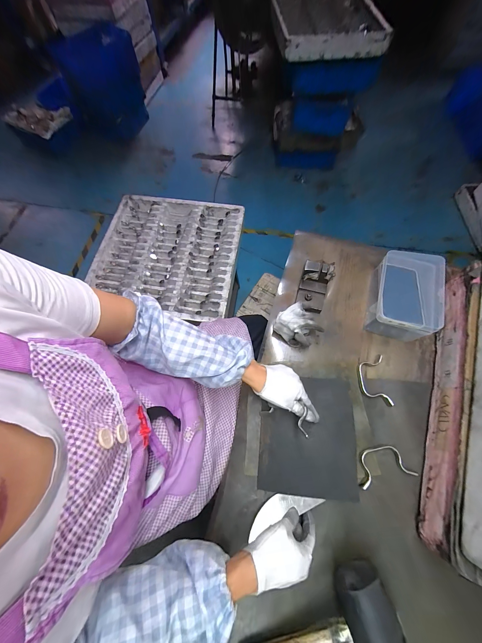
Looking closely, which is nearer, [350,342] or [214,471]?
[214,471]

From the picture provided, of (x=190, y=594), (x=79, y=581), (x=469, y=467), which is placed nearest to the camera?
(x=79, y=581)

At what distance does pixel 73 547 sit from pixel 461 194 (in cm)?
275.9

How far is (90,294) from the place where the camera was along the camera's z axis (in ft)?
0.954

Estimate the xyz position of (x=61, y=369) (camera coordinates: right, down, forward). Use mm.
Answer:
(-179, 48, 224)

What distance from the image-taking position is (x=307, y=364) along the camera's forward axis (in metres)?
0.490

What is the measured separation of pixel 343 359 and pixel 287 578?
364mm

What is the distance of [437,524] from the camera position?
0.349 metres

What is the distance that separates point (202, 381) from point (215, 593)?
266 mm

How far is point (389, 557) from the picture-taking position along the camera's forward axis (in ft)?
1.220

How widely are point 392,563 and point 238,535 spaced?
25.5 cm

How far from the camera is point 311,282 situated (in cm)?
53.5

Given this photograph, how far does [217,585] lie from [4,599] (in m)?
0.241

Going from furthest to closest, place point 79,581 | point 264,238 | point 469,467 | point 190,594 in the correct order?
point 264,238, point 469,467, point 190,594, point 79,581

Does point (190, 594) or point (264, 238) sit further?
point (264, 238)

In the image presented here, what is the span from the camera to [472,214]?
5.409 feet

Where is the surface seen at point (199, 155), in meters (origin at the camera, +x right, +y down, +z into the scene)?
(-0.354, -1.406, 1.911)

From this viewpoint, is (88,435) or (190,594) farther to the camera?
(190,594)

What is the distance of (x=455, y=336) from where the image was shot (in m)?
0.451

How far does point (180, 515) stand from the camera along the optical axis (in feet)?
1.353

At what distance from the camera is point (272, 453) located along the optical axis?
1.412 ft

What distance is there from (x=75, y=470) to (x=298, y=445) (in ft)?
1.192

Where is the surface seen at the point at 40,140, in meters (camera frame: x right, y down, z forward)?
(-1.665, -1.506, 1.873)
